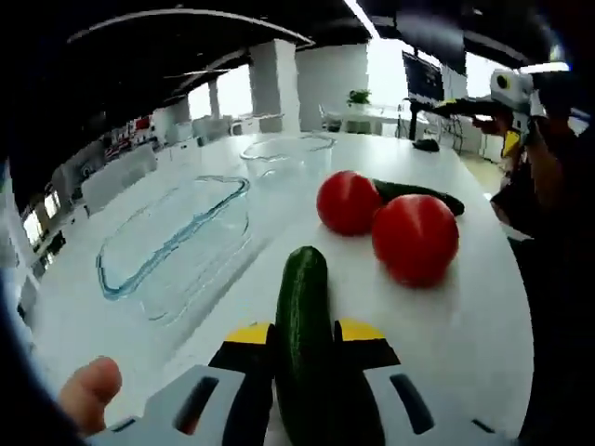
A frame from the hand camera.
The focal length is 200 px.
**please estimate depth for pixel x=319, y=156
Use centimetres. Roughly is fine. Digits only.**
30

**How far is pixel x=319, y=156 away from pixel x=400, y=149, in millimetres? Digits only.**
272

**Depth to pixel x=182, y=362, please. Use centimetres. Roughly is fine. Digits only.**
11

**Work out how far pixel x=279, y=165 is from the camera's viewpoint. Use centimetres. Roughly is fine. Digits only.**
29

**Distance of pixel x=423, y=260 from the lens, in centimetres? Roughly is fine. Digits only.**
11

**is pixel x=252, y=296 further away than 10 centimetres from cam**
Yes

